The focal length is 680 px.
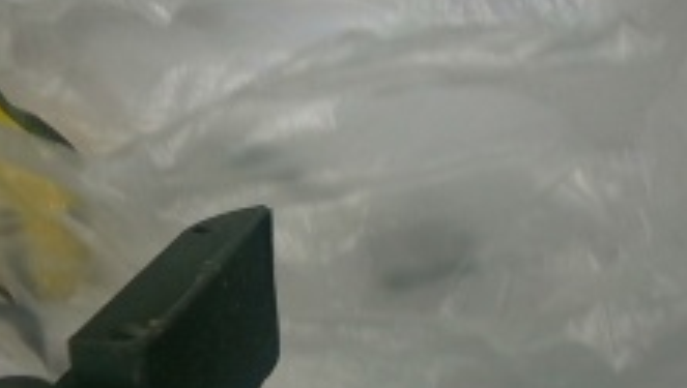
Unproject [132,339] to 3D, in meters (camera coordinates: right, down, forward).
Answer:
(-0.020, 0.014, 0.070)

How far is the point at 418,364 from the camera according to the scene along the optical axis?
0.201m

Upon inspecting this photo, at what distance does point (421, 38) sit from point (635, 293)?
0.366ft

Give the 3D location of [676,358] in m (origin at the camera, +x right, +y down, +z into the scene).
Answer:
(0.098, 0.049, 0.185)

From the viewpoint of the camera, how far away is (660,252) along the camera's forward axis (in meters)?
0.195

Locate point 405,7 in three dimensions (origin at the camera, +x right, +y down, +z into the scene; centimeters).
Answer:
(2.3, -6.6, 24.1)

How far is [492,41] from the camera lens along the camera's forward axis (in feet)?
0.748

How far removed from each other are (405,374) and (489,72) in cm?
10.3

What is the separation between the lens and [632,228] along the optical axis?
198 mm

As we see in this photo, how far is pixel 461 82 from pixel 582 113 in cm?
4.2

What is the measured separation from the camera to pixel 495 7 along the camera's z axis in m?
0.233

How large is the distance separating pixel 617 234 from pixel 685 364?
0.044 m

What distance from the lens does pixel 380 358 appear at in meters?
0.204

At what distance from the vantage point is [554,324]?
19.4cm

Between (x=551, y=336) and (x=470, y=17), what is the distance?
11.3 cm

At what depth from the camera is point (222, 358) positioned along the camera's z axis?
0.085m

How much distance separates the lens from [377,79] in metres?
0.235
